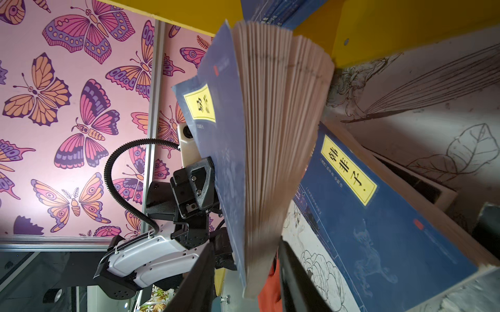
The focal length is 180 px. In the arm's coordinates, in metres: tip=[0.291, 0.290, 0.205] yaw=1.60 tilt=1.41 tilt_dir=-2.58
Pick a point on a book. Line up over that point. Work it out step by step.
Book: pixel (401, 252)
Going straight down, the gripper lands at: (426, 255)
Offset right in the image ≈ -0.020 m
Offset up in the image ≈ 0.003 m
Image right, in the arm's axes = (cos(yaw), sin(yaw)) = (cos(1.60), sin(1.60)) = (-0.029, 1.000)
Image up, in the arm's axes = (-sin(yaw), cos(yaw)) = (-1.000, -0.029)
Move = offset right × image right + offset up × image up = -0.020 × (-0.029, 1.000) + 0.003 × (-1.000, -0.029) = (-0.002, -0.020) m
New position = tip + move = (0.291, 0.290) + (-0.002, -0.020) = (0.289, 0.270) m
Length of the move = √((-0.002)² + (-0.020)²) = 0.02010 m
Lined up before moving (within 0.02 m)? 0.02010 ≥ 0.02, so no
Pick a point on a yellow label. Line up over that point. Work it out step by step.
Yellow label: pixel (358, 181)
Going straight down, the gripper lands at: (426, 255)
Offset right in the image ≈ -0.031 m
Offset up in the image ≈ 0.068 m
Image right, in the arm's axes = (cos(yaw), sin(yaw)) = (cos(1.60), sin(1.60)) = (-0.029, 1.000)
Image up, in the arm's axes = (-sin(yaw), cos(yaw)) = (-1.000, -0.029)
Move = offset right × image right + offset up × image up = -0.031 × (-0.029, 1.000) + 0.068 × (-1.000, -0.029) = (-0.067, -0.033) m
New position = tip + move = (0.291, 0.290) + (-0.067, -0.033) = (0.224, 0.257) m
Length of the move = √((-0.067)² + (-0.033)²) = 0.075 m
Lined up before moving (within 0.02 m)? 0.075 ≥ 0.02, so no
